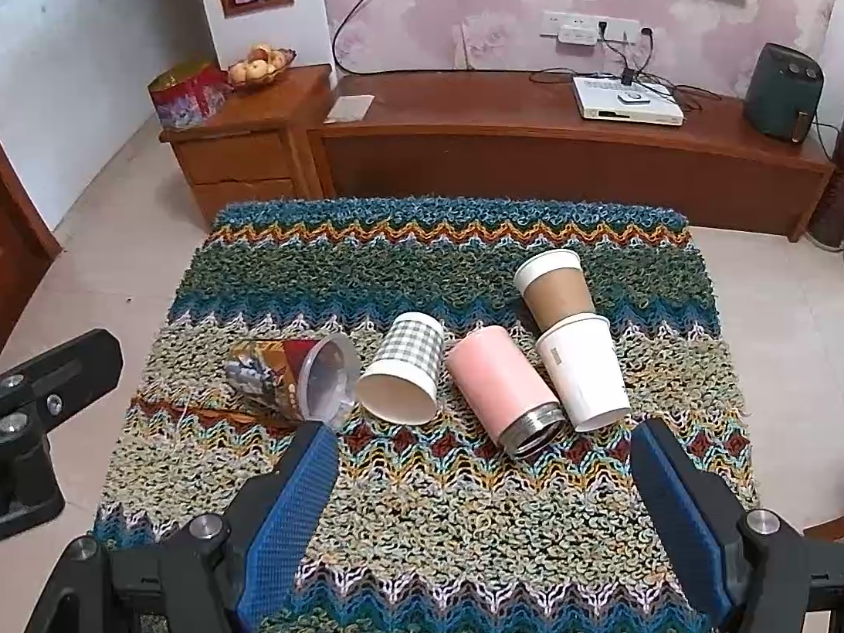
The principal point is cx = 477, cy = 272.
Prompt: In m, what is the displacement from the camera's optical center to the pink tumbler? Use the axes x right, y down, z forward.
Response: (0.013, 0.070, 0.376)

